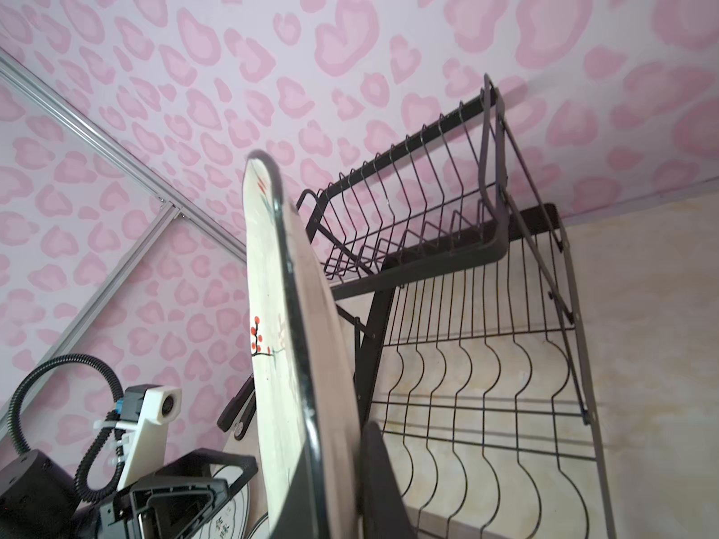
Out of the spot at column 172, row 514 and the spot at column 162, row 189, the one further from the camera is the spot at column 162, row 189.
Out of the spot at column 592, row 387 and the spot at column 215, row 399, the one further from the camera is the spot at column 215, row 399.
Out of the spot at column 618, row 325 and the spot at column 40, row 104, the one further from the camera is the spot at column 40, row 104.
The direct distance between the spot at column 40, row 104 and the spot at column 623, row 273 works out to 106.5 cm.
